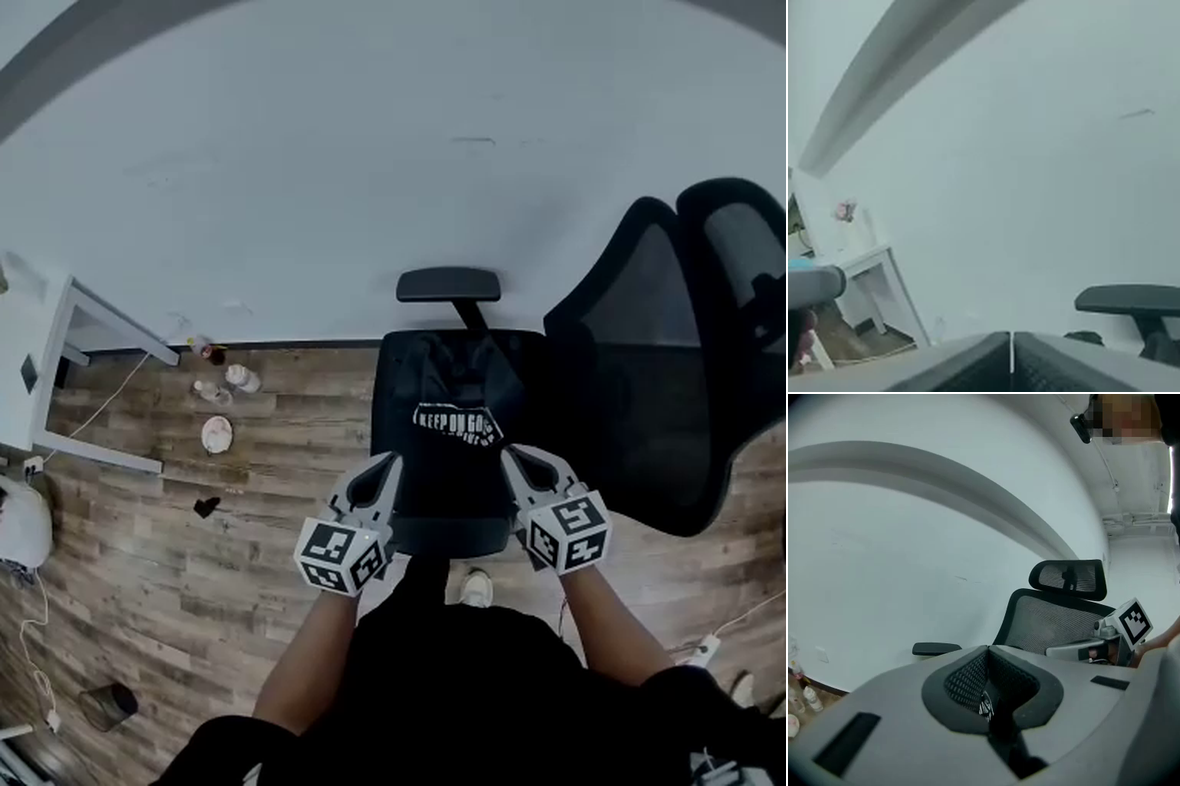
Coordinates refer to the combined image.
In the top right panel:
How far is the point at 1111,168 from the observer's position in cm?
51.1

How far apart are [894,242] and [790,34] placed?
4.678ft

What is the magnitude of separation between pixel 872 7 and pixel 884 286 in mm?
1451

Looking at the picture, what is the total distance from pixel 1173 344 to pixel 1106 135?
1.304 ft

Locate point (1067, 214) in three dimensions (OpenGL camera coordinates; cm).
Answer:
(19.9, -4.5, -61.2)

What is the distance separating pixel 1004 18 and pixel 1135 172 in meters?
0.473

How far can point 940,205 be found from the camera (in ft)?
3.101

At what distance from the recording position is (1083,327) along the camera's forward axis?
26.50 inches

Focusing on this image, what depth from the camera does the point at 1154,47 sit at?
38.7 centimetres

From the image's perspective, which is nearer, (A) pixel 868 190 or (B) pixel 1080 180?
(B) pixel 1080 180

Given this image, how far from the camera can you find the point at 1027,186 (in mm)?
670

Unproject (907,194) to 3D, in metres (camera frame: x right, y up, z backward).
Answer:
(-0.314, 0.003, -1.081)

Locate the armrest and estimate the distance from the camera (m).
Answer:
(1132, 304), 0.439 m

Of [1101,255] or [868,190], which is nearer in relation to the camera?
[1101,255]

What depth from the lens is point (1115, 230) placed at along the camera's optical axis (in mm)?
541

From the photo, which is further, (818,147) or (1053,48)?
(818,147)

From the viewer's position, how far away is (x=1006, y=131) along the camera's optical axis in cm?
66.7

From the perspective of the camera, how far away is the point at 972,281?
3.125ft
